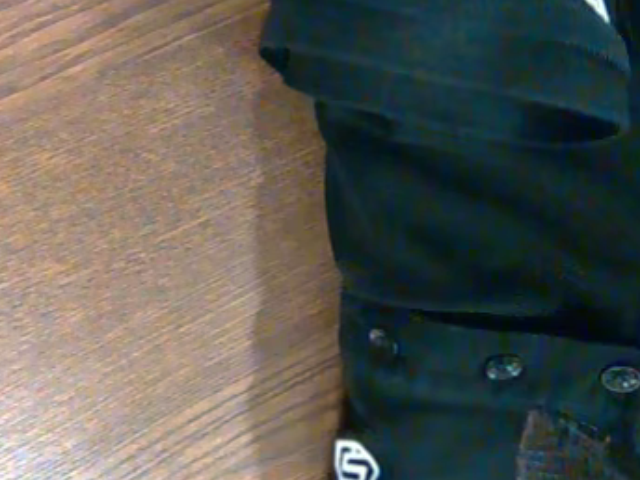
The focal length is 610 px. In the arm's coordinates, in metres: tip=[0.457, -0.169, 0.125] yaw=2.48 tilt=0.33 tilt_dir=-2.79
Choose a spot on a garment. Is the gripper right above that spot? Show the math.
Garment: pixel (562, 172)
Spot straight below the gripper: (164, 257)
Error right in the picture ≈ 0.120 m
Error up in the picture ≈ 0.035 m
Picture right, in the arm's axes = (cos(yaw), sin(yaw)) = (cos(2.48), sin(2.48)) = (-0.789, 0.614)
Picture up, in the arm's axes = (-sin(yaw), cos(yaw)) = (-0.614, -0.789)
Move = error right · picture right + error up · picture up = 0.120 · (-0.789, 0.614) + 0.035 · (-0.614, -0.789) = (-0.116, 0.046) m
Target = tip + move = (0.457, -0.169) + (-0.116, 0.046) = (0.341, -0.123) m
Distance to move = √((-0.116)² + 0.046²) = 0.125 m
Lined up (within 0.02 m)? 0.125 ≥ 0.02, so no
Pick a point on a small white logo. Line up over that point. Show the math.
Small white logo: pixel (356, 467)
Spot straight below the gripper: (164, 257)
Error right in the picture ≈ 0.066 m
Error up in the picture ≈ -0.074 m
Picture right, in the arm's axes = (cos(yaw), sin(yaw)) = (cos(2.48), sin(2.48)) = (-0.789, 0.614)
Picture up, in the arm's axes = (-sin(yaw), cos(yaw)) = (-0.614, -0.789)
Move = error right · picture right + error up · picture up = 0.066 · (-0.789, 0.614) + (-0.074) · (-0.614, -0.789) = (-0.007, 0.099) m
Target = tip + move = (0.457, -0.169) + (-0.007, 0.099) = (0.450, -0.070) m
Distance to move = √((-0.007)² + 0.099²) = 0.099 m
Lined up to begin with (within 0.02 m)? 0.099 ≥ 0.02, so no
